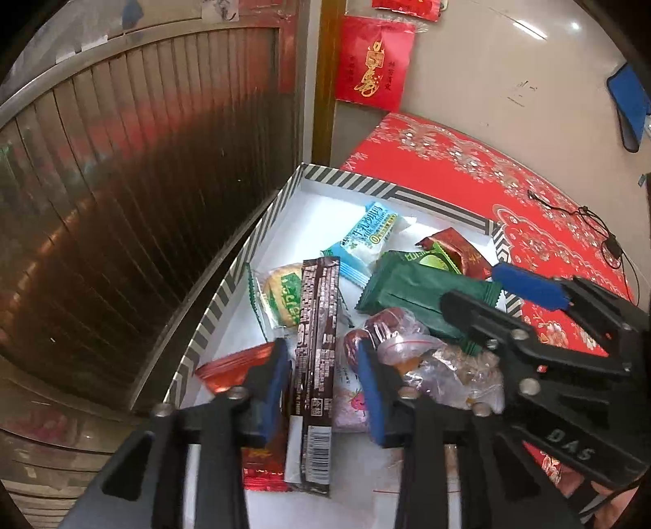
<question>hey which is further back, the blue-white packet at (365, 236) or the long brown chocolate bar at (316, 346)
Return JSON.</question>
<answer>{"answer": "blue-white packet"}</answer>
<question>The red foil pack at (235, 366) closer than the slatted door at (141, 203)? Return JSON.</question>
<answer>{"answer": true}</answer>
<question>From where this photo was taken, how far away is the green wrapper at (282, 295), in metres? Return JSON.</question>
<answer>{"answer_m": 0.161}</answer>
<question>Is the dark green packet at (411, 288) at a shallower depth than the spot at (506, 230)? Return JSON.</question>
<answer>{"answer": true}</answer>
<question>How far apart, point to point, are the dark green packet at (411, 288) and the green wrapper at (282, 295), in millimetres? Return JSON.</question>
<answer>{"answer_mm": 86}</answer>
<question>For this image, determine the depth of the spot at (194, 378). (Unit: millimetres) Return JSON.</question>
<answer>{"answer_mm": 127}</answer>
